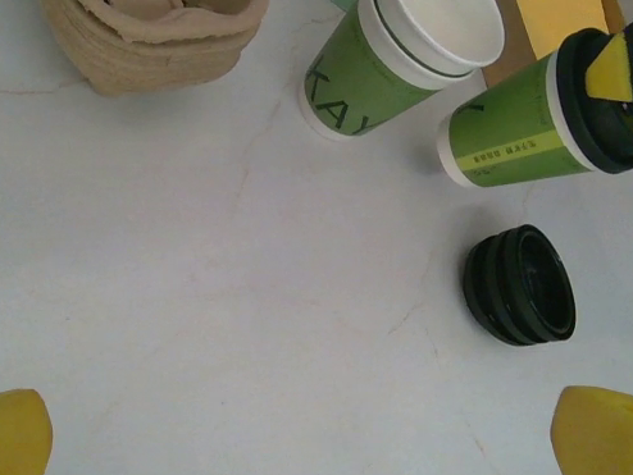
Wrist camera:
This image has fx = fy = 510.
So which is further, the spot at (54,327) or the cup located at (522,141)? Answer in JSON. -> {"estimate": "cup located at (522,141)"}
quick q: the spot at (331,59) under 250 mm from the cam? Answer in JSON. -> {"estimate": false}
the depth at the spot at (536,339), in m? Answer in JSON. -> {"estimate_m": 0.38}
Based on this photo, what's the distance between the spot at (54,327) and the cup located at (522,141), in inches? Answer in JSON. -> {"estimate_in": 11}
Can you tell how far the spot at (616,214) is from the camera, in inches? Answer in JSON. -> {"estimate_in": 23}
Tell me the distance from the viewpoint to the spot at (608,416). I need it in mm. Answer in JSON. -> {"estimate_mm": 82}
